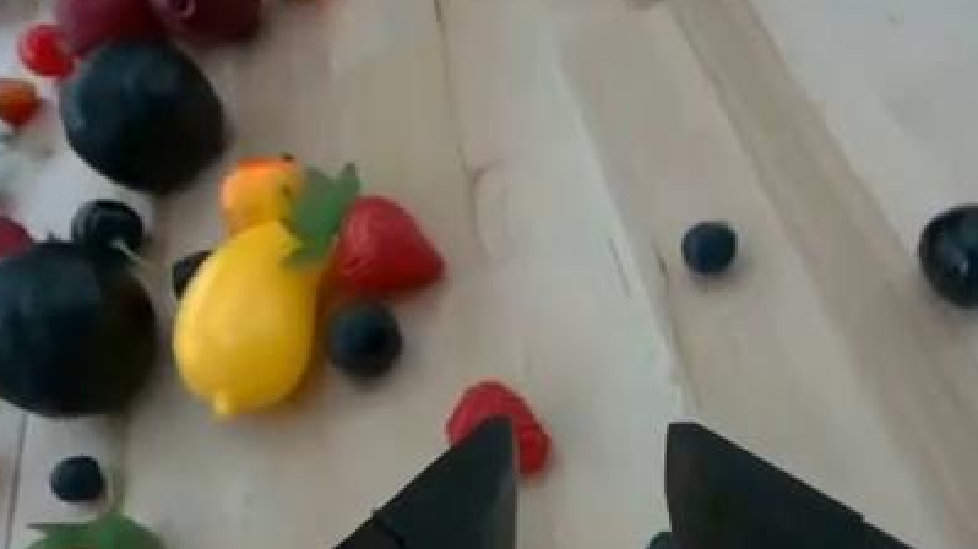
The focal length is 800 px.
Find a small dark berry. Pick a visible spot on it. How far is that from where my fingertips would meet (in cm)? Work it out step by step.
Where the fingertips would meet: pixel (592, 452), depth ~ 11.0 cm
Small dark berry: pixel (361, 329), depth ~ 23.2 cm
Ahead = object depth - fingertip depth = 23.2 - 11.0 = 12.2 cm
Right of the fingertips ~ -5.6 cm
Down from the fingertips ~ -1.4 cm
Total distance = sqrt(ahead**2 + right**2 + down**2) = sqrt(12.2**2 + (-5.6)**2 + (-1.4)**2) = 13.5 cm
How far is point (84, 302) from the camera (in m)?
0.242
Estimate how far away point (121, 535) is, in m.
0.223
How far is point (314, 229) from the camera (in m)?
0.247
